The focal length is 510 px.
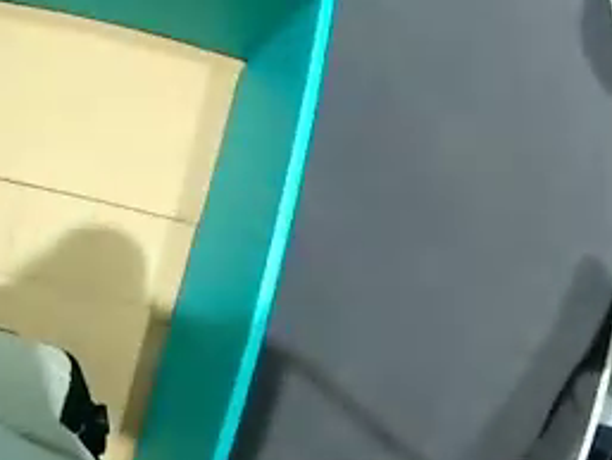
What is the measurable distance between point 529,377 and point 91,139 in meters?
0.532

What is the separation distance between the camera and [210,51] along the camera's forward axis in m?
0.389

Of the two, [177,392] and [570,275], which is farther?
[570,275]

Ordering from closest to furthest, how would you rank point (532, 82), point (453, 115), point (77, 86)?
point (77, 86) < point (453, 115) < point (532, 82)

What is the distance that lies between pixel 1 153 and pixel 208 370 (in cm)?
21.5

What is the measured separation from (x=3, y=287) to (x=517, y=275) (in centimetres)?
51.2

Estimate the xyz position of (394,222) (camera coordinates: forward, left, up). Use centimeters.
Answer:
(46.1, -8.2, 0.8)

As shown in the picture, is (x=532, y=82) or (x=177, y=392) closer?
(x=177, y=392)

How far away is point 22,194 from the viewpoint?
12.51 inches

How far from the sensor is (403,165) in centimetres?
47.0

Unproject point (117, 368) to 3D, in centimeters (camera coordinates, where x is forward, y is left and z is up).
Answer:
(34.2, 13.7, -10.1)

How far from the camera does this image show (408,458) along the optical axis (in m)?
0.465

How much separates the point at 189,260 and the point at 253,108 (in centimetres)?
12.1

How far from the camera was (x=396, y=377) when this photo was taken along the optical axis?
1.502 feet

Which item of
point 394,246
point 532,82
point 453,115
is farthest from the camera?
point 532,82

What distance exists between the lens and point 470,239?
50.5 cm

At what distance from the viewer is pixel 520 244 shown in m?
0.543

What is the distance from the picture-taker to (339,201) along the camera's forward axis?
17.18 inches

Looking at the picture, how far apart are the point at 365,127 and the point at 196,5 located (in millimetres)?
190

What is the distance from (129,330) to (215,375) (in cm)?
11.4

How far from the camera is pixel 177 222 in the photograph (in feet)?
1.209

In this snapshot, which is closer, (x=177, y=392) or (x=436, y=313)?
(x=177, y=392)

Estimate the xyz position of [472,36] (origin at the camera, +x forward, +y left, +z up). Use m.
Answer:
(0.533, -0.203, 0.223)
